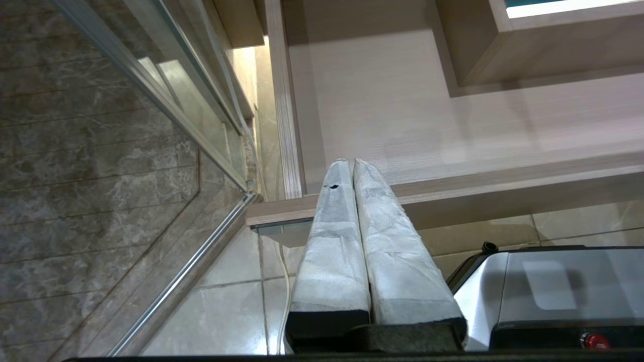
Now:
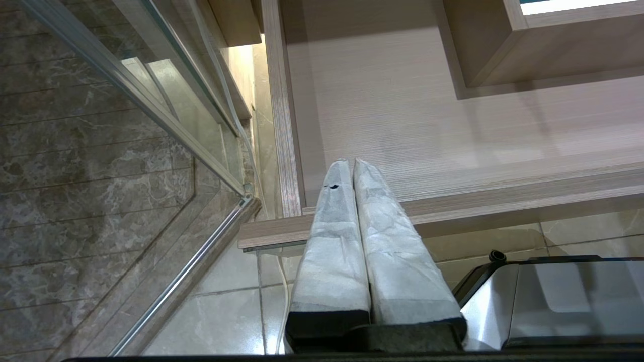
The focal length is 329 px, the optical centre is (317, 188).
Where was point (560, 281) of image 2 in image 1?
[545, 268]
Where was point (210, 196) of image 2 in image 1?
[214, 192]
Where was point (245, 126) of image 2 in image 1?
[249, 125]
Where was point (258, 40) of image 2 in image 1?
[261, 42]
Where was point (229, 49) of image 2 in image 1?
[234, 51]
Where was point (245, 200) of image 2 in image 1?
[248, 196]
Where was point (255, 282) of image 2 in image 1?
[258, 275]
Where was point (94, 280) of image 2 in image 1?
[103, 273]
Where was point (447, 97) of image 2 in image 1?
[440, 95]
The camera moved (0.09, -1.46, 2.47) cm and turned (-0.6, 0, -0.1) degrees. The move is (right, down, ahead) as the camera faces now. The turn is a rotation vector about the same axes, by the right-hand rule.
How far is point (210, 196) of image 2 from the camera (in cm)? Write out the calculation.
In image 1: (214, 192)
Lens distortion: small
Without the rotation = (214, 192) rotated by (0.6, 0, 0.1) degrees = (214, 188)
Shift in y = 188 - 196 = -8 px, too small to triangulate
Estimated depth ~ 66.1 cm
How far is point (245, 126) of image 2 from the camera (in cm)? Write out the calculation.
In image 1: (249, 125)
Lens distortion: small
Without the rotation = (249, 125) rotated by (0.6, 0, 0.1) degrees = (249, 121)
Shift in y = 121 - 126 = -5 px, too small to triangulate
Estimated depth ~ 68.9 cm
